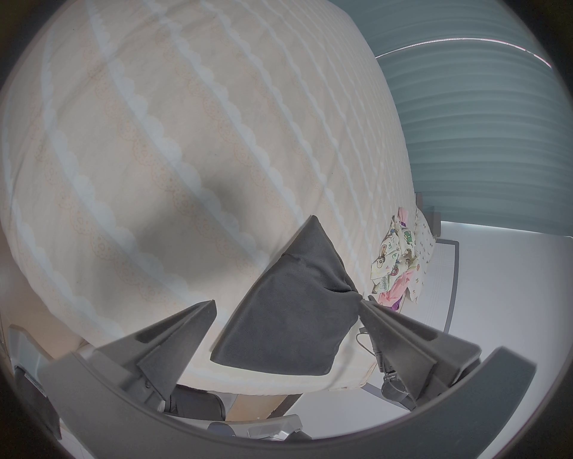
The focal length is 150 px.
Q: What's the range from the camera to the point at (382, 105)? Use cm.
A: Roughly 46.8 centimetres
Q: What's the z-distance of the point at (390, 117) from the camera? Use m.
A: Roughly 0.551 metres
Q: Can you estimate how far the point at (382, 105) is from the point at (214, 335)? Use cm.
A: Roughly 85.6 centimetres
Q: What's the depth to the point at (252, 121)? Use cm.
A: Roughly 14.9 centimetres
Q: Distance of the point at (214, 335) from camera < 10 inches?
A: Yes
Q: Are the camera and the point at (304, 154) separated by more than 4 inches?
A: Yes
